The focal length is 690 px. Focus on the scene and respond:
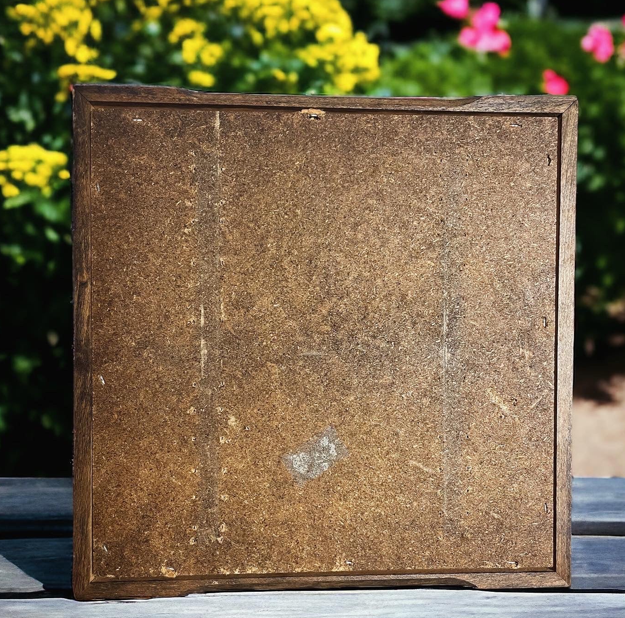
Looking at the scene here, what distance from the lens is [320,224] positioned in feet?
3.90

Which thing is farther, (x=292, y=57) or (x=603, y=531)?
(x=292, y=57)

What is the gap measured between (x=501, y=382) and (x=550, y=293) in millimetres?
179

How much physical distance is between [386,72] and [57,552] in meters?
2.37

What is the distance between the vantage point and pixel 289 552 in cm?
120

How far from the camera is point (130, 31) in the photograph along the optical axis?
2.08m

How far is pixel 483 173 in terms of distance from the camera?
1.20 m

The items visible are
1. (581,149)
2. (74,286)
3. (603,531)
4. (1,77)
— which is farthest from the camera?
(581,149)

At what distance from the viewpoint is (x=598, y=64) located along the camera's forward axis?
333cm

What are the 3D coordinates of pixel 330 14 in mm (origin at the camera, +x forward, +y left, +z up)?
(2031, -52, 866)

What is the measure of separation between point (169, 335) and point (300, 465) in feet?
1.04

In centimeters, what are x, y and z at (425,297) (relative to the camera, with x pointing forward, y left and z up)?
(121, -20, 2)

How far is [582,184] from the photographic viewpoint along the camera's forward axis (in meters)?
3.09

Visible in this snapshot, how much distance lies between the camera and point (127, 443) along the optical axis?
1170 millimetres

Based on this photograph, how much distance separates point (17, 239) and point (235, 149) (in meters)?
0.99

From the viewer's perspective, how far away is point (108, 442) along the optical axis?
1167 mm

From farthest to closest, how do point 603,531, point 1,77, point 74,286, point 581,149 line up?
point 581,149 > point 1,77 > point 603,531 > point 74,286

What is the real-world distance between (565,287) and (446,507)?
0.44m

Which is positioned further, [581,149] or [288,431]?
[581,149]

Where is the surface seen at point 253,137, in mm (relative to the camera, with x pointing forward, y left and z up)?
(1176, 101, 293)

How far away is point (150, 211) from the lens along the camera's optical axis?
1162mm

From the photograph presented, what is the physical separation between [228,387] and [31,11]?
1316 millimetres

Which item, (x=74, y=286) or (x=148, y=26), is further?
(x=148, y=26)
